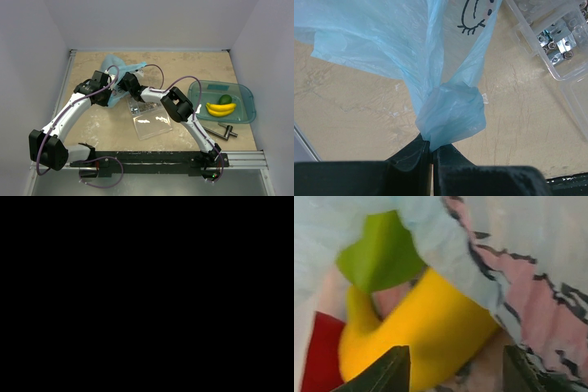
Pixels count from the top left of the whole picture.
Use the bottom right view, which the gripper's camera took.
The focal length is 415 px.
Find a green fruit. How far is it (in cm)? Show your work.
Position in the image: (376, 253)
Opposite edges: (363, 228), (391, 286)
Size in pixels = √((391 − 363)² + (286 − 228)²) = 64 px
Physical size ≈ 3.0 cm
Depth = focal length × physical size ÷ size in pixels = 415 × 3.0 ÷ 64 = 19.5 cm
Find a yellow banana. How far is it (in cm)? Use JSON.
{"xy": [428, 324], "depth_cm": 15.8}
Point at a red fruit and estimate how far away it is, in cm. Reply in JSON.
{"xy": [321, 358], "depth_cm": 22.0}
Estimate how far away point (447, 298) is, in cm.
15.2
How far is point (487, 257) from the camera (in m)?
0.138
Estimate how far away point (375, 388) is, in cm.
10.0
